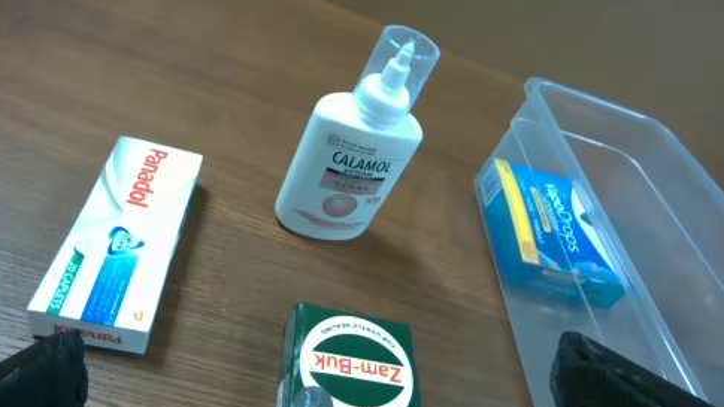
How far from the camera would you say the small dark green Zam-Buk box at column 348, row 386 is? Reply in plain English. About 22.0 centimeters from the camera.
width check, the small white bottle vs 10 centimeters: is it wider No
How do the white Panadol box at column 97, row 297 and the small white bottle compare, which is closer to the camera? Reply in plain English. That would be the white Panadol box.
